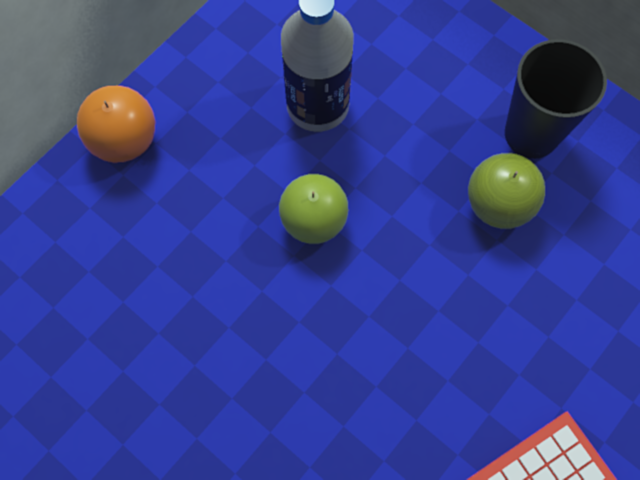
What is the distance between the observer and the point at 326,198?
2.467 ft

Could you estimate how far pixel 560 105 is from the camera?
818mm

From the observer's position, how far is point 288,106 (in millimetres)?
832

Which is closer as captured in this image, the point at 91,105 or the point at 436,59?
the point at 91,105

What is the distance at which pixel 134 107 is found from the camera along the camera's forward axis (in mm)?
781

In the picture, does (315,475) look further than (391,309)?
No

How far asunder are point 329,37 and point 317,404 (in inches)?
13.28

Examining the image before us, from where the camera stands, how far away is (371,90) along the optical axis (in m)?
0.86

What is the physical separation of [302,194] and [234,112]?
15.5 cm

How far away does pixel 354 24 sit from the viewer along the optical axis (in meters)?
0.89

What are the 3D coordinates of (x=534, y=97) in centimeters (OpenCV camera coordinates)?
(22.2, -14.8, 82.6)

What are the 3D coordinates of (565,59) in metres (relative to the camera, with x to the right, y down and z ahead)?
(0.236, -0.174, 0.767)

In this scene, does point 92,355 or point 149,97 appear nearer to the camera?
point 92,355

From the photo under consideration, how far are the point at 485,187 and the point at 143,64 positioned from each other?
395 millimetres

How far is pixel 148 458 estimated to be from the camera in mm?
732

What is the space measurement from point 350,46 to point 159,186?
0.25 m

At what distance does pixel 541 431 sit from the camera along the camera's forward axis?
28.57 inches
